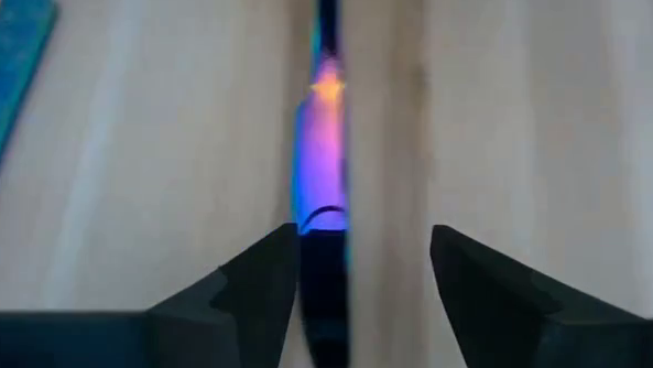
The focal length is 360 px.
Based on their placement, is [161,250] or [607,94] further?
[607,94]

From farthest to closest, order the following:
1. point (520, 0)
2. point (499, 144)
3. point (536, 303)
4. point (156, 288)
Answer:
point (520, 0) → point (499, 144) → point (156, 288) → point (536, 303)

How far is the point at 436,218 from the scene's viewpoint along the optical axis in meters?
0.143

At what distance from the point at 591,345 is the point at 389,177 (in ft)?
0.335

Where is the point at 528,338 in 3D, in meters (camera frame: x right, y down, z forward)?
(0.035, 0.027, 0.062)

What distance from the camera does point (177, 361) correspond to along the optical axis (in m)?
0.039

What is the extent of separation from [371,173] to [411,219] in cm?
2.4

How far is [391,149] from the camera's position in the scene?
15.0 cm

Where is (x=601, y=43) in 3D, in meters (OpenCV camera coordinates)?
(0.134, -0.068, 0.169)

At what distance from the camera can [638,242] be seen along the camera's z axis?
0.472ft

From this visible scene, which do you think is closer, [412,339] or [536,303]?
[536,303]

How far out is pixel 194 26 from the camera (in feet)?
0.525

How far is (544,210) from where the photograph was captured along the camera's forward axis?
0.146 m

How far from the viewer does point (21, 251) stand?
0.131 m

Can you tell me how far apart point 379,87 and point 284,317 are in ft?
0.356

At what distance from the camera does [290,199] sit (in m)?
0.142

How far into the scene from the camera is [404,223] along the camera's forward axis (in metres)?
0.142

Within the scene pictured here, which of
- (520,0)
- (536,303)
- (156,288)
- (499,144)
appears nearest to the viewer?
(536,303)

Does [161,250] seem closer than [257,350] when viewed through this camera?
No

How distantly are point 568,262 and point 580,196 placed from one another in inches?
1.16

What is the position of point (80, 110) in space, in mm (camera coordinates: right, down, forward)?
(-99, -30, 146)

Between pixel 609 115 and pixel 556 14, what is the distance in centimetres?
5.6
